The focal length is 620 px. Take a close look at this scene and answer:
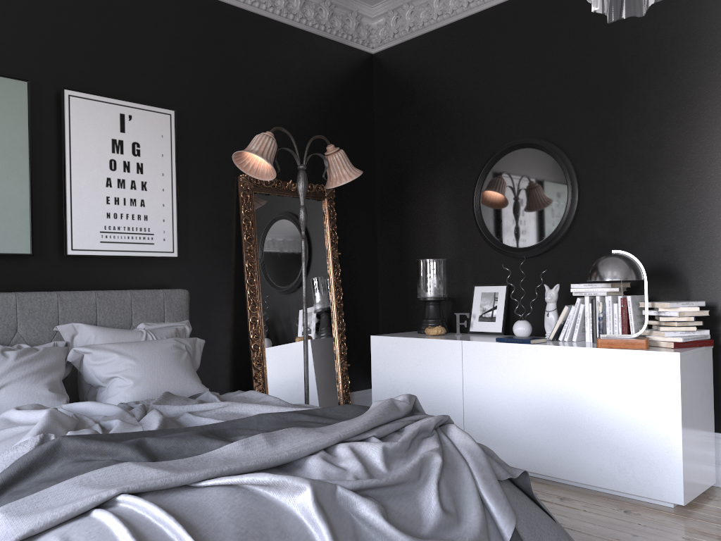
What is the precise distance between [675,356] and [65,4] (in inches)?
169

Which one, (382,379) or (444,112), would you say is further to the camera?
(444,112)

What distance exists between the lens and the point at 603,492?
3798 millimetres

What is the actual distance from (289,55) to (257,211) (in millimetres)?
1418

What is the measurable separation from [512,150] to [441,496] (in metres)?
3.31

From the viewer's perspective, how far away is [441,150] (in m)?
5.42

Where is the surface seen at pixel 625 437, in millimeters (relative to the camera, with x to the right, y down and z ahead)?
(1548, 904, 3645)

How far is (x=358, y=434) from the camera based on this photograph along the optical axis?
2439 mm

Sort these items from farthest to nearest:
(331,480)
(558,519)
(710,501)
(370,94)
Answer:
(370,94), (710,501), (558,519), (331,480)

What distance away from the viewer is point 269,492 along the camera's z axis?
6.45 feet

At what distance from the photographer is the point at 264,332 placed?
4892 millimetres

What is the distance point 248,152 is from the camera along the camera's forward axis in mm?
4067

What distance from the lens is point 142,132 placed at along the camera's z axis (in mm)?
4318

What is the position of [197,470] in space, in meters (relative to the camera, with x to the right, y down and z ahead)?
(-0.53, 0.61, 2.01)

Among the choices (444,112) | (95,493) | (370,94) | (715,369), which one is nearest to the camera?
(95,493)

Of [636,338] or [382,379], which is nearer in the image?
[636,338]

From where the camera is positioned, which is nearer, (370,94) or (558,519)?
(558,519)

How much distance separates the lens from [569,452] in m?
3.89

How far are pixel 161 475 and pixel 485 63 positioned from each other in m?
4.27

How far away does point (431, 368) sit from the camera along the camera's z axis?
4688 millimetres

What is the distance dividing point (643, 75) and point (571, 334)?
1.81 metres

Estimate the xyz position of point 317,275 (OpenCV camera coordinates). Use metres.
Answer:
(-0.37, -0.07, 5.33)

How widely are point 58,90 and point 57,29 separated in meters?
0.39
